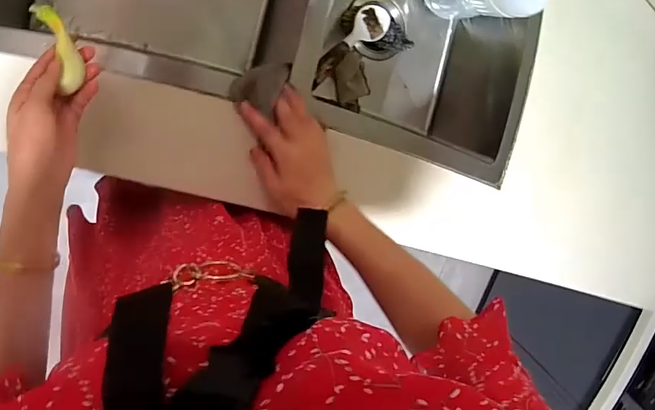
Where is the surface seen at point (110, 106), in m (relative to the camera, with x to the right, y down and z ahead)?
(-0.232, -0.111, 0.459)

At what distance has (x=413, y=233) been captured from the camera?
0.646 m

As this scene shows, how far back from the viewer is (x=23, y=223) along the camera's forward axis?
30.0 cm

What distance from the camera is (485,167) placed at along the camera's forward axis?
0.654m

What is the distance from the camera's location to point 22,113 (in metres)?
0.288

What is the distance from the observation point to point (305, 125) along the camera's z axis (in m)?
0.506

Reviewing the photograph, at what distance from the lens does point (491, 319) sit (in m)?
0.342

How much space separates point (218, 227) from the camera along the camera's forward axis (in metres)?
0.490

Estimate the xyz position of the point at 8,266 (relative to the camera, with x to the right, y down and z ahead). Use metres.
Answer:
(-0.243, 0.049, 0.296)

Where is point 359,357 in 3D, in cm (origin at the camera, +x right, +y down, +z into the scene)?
(2.0, 7.7, 23.2)

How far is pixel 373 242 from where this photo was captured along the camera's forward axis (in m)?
0.467

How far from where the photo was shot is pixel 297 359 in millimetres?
235
